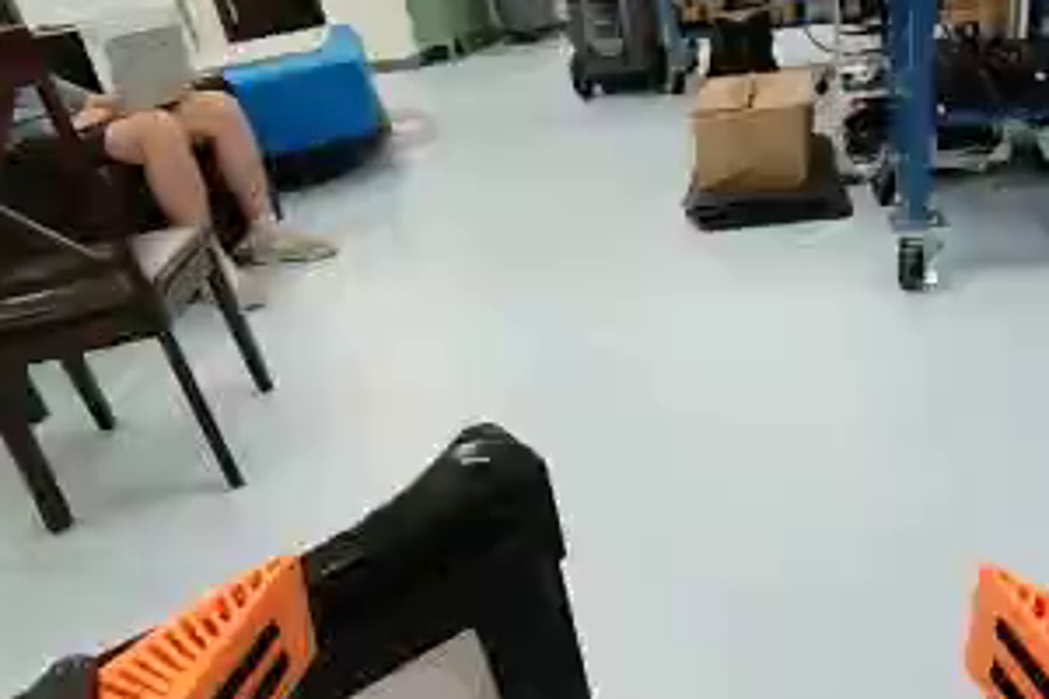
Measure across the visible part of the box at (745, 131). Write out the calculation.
True size ≈ 38.1 cm
Edges: (694, 131), (809, 131)
Size in pixels = 809 - 694 = 115 px
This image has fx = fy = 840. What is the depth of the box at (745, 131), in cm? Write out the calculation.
Depth = focal length · true size / size in pixels = 840 · 38.1 / 115 = 278.3 cm
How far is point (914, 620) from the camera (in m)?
1.224
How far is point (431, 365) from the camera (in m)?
2.160
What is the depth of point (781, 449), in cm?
163.5
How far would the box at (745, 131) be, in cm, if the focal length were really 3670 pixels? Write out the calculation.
Depth = focal length · true size / size in pixels = 3670 · 38.1 / 115 = 1215.9 cm
